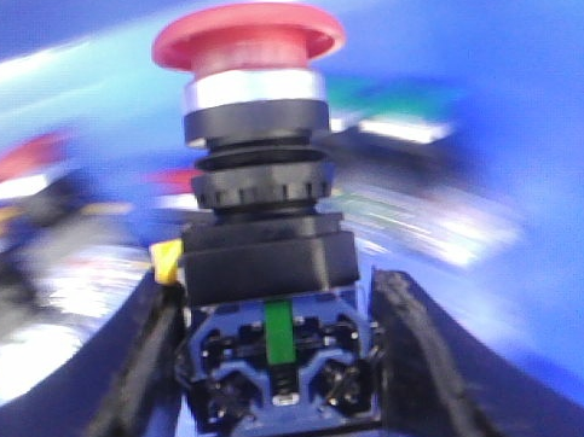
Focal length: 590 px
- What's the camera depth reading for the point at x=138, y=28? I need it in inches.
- approx. 11.6 inches
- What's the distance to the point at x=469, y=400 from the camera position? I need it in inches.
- approx. 2.8 inches
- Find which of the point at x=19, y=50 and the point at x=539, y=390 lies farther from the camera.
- the point at x=19, y=50
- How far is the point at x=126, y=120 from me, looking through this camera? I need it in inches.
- approx. 11.5 inches
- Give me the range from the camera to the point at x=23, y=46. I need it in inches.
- approx. 11.2 inches
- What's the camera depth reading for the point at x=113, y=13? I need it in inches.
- approx. 11.5 inches
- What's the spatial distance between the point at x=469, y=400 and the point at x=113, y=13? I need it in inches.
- approx. 10.9 inches
